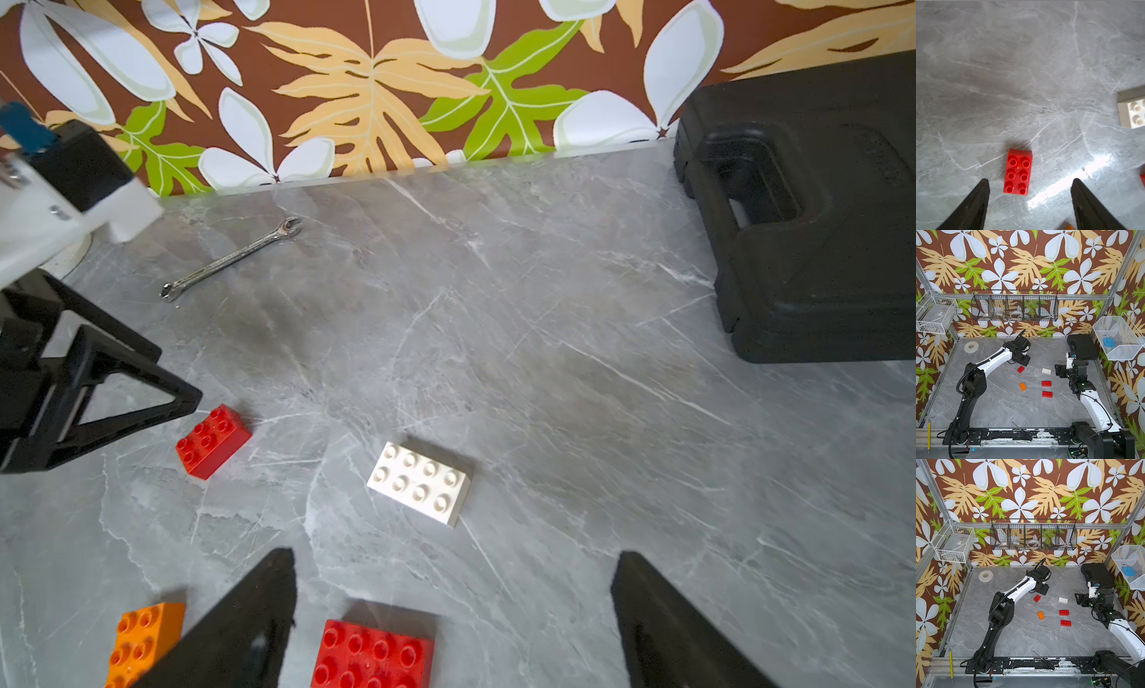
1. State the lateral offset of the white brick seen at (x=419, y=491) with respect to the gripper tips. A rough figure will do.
25mm to the left
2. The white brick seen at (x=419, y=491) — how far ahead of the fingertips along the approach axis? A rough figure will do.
131mm
